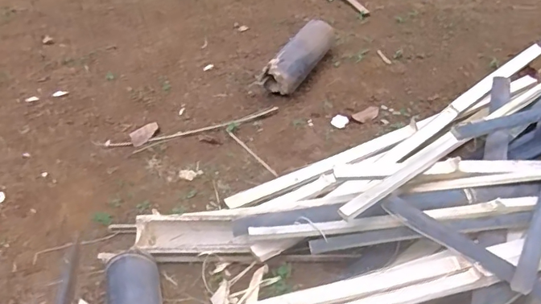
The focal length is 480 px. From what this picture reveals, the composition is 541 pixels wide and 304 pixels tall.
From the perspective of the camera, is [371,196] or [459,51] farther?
[459,51]

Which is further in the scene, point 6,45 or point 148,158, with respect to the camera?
point 6,45

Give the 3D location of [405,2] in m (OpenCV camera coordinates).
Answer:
(0.490, -0.543, 1.731)

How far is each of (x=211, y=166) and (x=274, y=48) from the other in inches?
23.17

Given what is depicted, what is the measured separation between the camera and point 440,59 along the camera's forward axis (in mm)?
1451

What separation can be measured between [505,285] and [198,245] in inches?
21.19

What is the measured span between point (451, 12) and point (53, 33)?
1425 mm

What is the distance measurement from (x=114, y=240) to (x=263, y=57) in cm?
79.0

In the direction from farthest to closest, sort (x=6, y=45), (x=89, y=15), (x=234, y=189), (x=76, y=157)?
(x=89, y=15)
(x=6, y=45)
(x=76, y=157)
(x=234, y=189)

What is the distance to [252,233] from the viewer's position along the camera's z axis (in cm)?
84.4

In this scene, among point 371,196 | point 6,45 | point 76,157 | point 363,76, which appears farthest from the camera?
point 6,45

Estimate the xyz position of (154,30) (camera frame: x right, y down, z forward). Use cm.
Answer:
(-41.3, -43.3, 170.2)

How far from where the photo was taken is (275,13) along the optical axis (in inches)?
67.65

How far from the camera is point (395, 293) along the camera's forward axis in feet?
2.481

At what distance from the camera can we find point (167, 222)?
94.6 centimetres

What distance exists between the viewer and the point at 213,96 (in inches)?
53.37

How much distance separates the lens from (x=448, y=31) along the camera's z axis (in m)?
1.576

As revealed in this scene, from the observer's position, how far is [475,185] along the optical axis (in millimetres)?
889

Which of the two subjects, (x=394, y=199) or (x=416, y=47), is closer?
(x=394, y=199)

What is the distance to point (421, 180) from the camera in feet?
2.996

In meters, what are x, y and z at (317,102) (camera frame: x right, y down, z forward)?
(0.130, -0.137, 1.316)

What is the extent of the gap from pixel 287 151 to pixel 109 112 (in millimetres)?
546

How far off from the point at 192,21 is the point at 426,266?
4.263 feet
